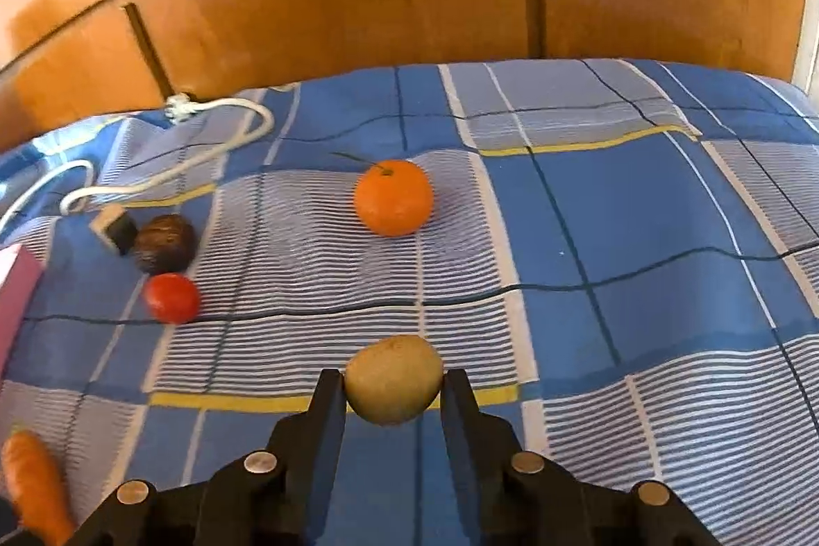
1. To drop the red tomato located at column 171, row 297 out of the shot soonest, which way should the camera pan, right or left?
right
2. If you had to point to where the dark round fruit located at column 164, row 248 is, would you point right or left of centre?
left
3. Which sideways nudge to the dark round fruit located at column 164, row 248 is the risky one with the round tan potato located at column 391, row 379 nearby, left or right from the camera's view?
right
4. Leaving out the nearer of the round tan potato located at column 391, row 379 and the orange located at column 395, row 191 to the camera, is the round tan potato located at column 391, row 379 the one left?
no
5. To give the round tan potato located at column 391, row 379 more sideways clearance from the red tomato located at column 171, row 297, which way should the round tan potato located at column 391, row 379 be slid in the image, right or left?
right
